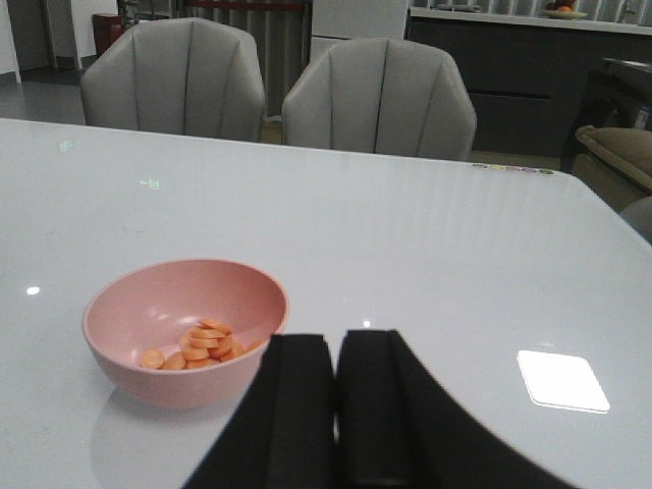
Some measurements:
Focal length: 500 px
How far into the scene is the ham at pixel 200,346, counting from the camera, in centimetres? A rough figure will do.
36
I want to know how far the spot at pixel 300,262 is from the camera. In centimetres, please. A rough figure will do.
53
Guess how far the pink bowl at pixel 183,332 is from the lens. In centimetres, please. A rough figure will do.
40
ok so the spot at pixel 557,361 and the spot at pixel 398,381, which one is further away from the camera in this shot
spot at pixel 557,361
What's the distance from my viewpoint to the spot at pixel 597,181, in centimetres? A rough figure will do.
145
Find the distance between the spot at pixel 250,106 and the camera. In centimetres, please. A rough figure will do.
126
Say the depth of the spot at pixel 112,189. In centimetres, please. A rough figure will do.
68
